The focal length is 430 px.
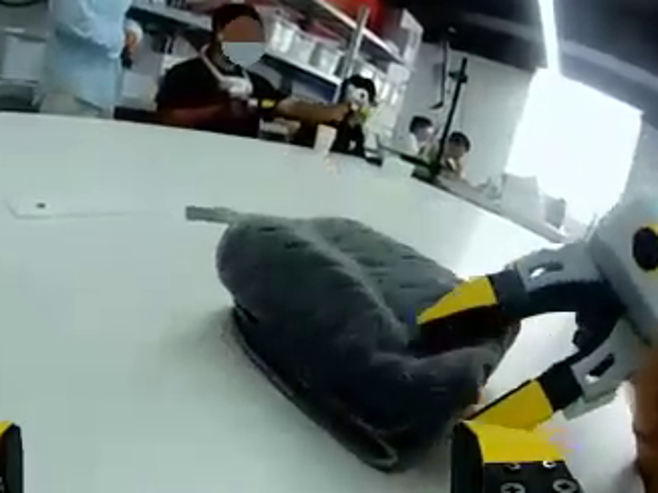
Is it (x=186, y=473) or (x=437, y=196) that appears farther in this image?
(x=437, y=196)

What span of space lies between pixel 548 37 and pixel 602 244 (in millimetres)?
4707

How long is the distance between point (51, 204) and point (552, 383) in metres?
0.439

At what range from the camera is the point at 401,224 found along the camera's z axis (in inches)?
32.77

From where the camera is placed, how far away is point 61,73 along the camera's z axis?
1.230 meters

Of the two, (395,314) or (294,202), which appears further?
(294,202)

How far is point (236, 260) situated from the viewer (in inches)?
10.46

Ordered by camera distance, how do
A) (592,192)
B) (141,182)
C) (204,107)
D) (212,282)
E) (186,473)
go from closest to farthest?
(186,473)
(212,282)
(141,182)
(204,107)
(592,192)

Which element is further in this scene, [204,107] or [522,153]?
[522,153]

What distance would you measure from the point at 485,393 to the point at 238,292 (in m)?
0.216

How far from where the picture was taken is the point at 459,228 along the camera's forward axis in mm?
1063

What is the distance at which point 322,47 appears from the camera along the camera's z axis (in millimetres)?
3425

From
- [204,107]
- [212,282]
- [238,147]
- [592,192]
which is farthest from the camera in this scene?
[592,192]

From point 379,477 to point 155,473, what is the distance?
11.3 centimetres

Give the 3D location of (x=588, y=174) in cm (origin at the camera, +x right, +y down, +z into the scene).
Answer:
(368.9, -95.8, 510.0)

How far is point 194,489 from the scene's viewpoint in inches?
5.99

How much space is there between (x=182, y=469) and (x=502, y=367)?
319mm

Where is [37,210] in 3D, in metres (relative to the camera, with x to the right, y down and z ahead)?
(-0.270, -0.035, 0.330)

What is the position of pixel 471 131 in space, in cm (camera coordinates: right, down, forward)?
(223.2, -169.5, 609.9)

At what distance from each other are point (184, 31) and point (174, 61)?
65.5 centimetres

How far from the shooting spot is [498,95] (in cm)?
586.1

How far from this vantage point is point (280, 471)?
18.1 centimetres

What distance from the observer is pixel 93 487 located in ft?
0.426
